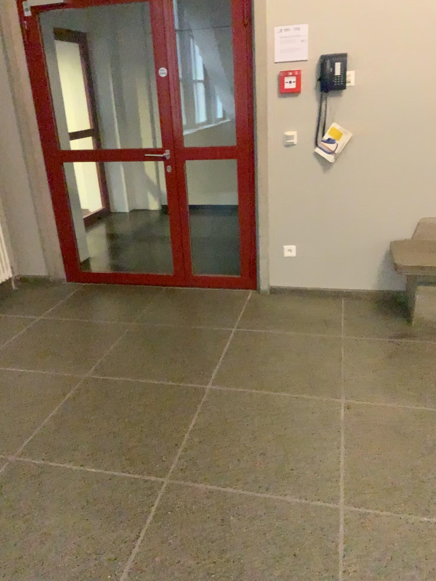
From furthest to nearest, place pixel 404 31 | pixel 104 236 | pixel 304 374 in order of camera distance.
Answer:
pixel 104 236
pixel 404 31
pixel 304 374

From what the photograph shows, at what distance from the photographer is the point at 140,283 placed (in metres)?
4.04

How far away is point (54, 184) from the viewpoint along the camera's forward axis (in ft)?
12.7

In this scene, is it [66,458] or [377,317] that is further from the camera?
[377,317]

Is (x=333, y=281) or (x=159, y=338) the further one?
(x=333, y=281)

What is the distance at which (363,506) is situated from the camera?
1791 millimetres

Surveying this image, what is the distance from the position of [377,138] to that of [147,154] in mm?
1658

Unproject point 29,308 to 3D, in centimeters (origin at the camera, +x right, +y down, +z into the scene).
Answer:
(-142, 19, 368)

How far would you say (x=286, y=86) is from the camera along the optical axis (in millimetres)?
3152

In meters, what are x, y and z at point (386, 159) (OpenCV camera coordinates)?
(1.11, -0.82, 3.17)

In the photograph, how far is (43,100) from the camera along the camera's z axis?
12.0 feet

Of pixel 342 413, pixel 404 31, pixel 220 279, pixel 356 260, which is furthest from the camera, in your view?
pixel 220 279

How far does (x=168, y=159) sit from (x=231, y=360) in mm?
1624

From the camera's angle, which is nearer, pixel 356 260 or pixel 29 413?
pixel 29 413

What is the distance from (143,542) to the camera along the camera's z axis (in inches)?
66.6

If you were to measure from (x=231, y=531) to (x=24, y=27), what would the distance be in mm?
3538

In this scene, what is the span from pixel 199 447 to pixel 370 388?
0.95 m

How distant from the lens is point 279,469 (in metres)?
1.99

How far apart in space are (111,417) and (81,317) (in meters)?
1.28

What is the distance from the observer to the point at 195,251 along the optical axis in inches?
159

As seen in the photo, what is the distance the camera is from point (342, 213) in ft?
11.1

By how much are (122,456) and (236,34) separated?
8.78ft

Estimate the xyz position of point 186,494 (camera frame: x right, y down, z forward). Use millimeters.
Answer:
(-120, 819, 1881)
